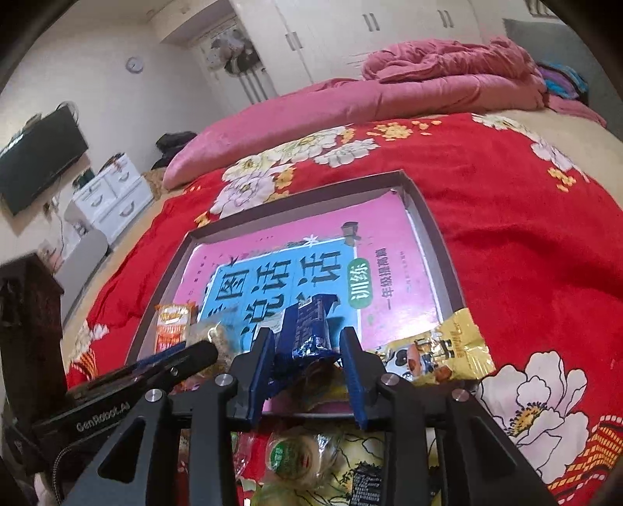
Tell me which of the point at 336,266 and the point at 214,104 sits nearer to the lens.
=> The point at 336,266.
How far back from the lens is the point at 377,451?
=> 10.4 centimetres.
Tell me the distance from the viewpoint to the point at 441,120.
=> 32.8 centimetres.
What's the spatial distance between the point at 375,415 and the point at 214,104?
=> 357.6 centimetres.
